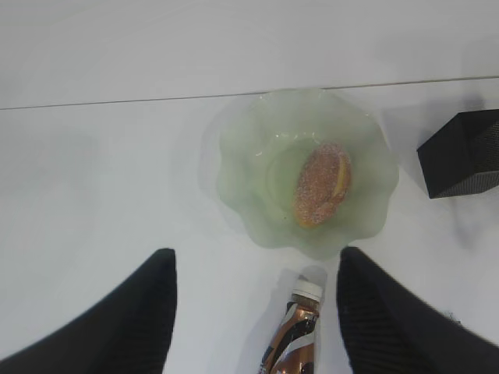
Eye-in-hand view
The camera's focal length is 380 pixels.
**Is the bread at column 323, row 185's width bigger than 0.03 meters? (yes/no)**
yes

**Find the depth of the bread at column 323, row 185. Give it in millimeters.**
447 millimeters

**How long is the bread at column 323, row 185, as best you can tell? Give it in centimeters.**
10.9 centimeters

